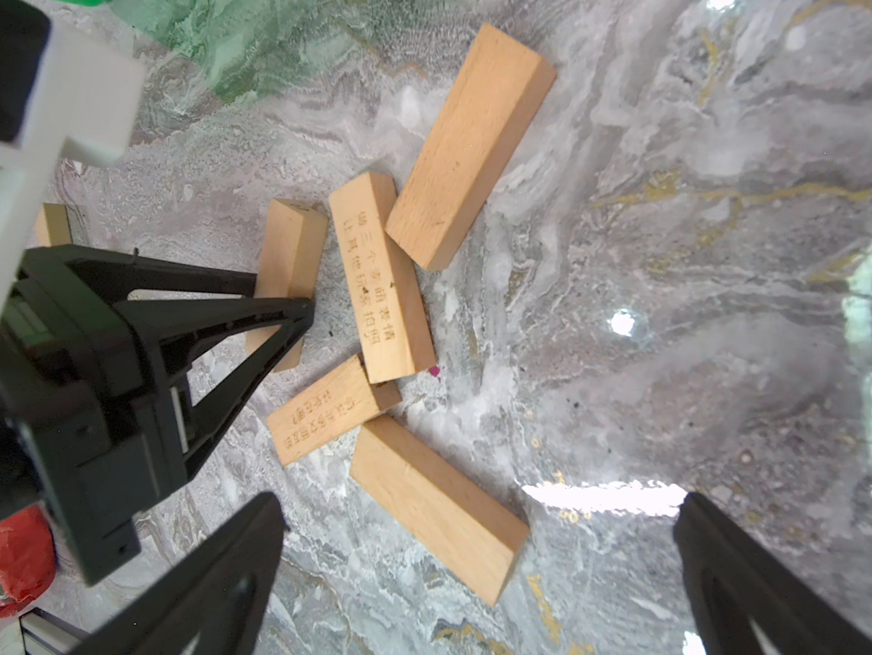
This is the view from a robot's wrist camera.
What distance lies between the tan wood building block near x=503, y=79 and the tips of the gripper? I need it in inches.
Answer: The tan wood building block near x=503, y=79 is 4.5 in away.
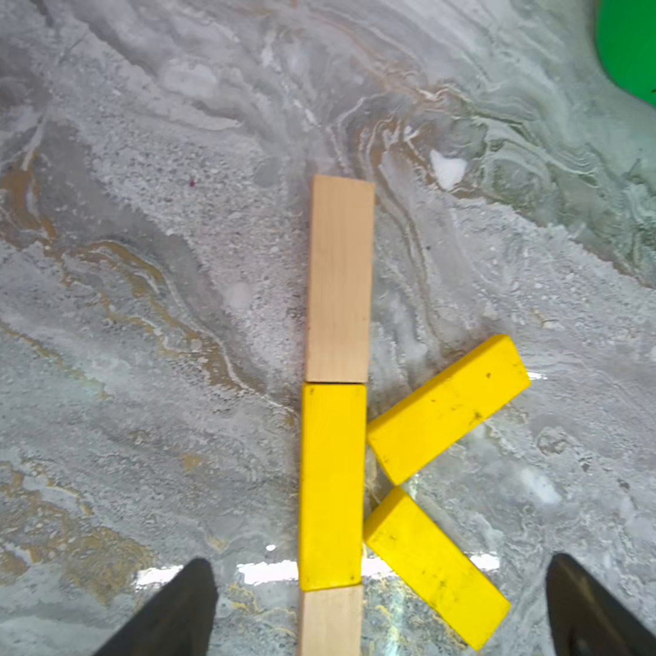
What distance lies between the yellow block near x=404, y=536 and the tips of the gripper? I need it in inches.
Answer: The yellow block near x=404, y=536 is 4.4 in away.
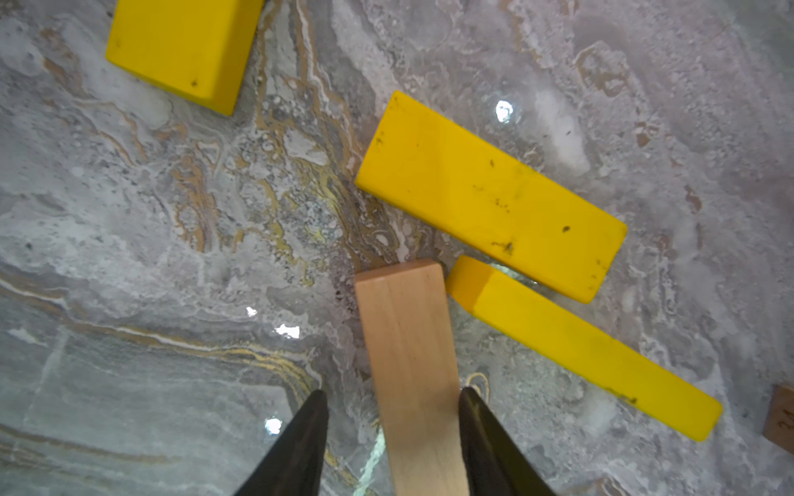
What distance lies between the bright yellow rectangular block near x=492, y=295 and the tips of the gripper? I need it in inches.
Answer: The bright yellow rectangular block near x=492, y=295 is 1.9 in away.
